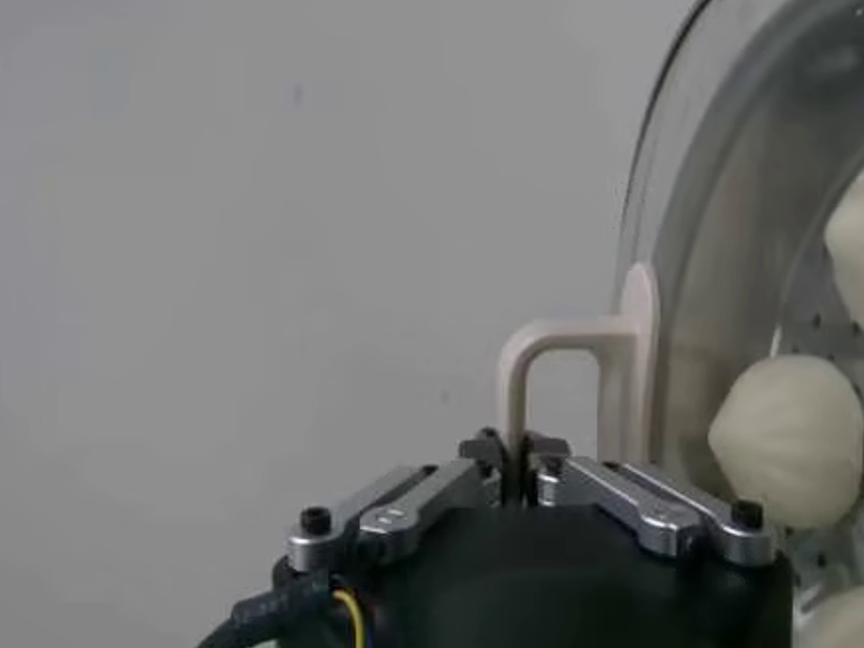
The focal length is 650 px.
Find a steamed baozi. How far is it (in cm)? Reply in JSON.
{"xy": [789, 425], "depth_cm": 27.3}
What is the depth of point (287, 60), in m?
0.499
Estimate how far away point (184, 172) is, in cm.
49.6
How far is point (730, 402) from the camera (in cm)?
30.1
